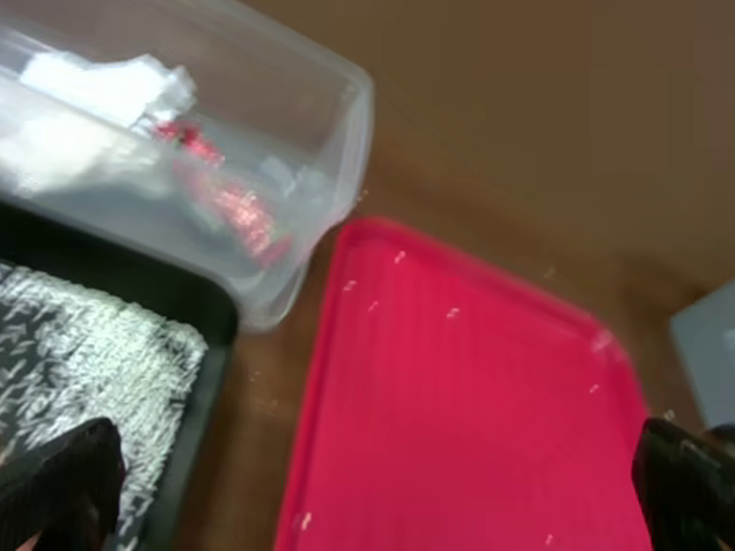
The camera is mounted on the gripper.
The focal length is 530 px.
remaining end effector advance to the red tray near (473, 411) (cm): 22
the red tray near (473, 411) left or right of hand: right
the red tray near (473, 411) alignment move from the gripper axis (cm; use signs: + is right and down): [6, 19]
